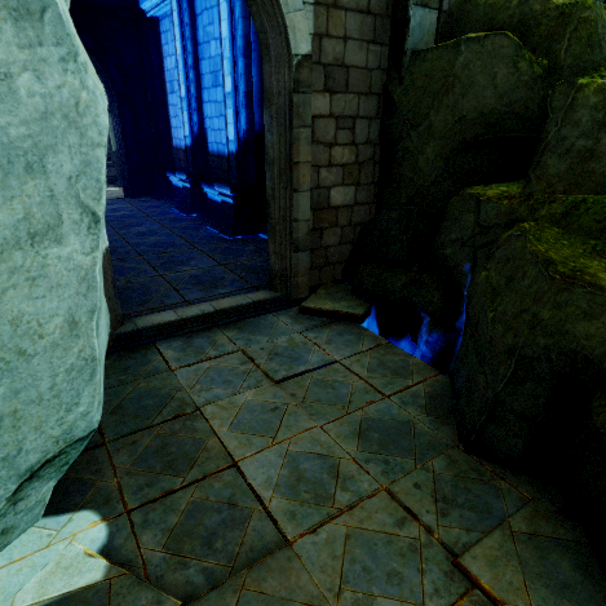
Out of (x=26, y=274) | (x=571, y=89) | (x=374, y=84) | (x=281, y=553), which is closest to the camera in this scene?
(x=26, y=274)

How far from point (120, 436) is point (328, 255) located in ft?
14.4

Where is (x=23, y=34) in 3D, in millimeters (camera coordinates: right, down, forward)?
(-1353, -1300, 2043)

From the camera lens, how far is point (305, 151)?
6.11 metres

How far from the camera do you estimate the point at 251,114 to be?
9.56 m

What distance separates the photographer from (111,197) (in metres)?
15.4

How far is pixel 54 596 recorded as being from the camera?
2.59 m

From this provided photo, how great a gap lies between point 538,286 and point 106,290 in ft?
16.0

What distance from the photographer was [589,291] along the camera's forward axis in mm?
3201

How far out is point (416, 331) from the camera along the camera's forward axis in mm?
5676

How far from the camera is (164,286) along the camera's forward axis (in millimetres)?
7204

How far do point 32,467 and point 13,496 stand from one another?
22cm

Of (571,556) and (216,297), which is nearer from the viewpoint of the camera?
(571,556)

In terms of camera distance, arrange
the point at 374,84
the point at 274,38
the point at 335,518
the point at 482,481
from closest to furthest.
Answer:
the point at 335,518, the point at 482,481, the point at 274,38, the point at 374,84

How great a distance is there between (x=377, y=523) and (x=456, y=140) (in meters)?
4.98

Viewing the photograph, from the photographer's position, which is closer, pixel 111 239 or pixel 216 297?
pixel 216 297

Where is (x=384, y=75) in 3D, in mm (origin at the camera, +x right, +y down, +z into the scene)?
(1260, -3510, 6512)

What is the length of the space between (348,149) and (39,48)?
506 centimetres

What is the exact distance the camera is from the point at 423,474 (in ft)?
11.7

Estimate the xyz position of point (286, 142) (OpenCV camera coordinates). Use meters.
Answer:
(-0.24, -2.27, 5.94)

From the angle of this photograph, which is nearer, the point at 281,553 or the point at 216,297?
the point at 281,553

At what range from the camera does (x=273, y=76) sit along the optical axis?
5.67m

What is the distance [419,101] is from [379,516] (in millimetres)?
5528
